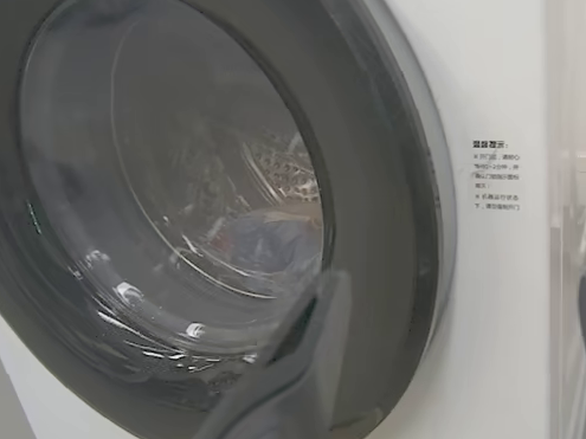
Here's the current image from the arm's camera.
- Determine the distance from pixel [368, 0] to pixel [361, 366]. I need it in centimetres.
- They're about 23.5 centimetres apart.
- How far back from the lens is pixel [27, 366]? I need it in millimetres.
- Roughly 683 millimetres from the viewpoint.
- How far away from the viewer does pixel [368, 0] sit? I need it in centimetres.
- Depth: 33.0 centimetres.
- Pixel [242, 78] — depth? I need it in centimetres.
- 45.6 centimetres.
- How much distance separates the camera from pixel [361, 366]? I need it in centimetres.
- Roughly 39.4 centimetres from the viewpoint.
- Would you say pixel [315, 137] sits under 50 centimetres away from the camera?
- Yes
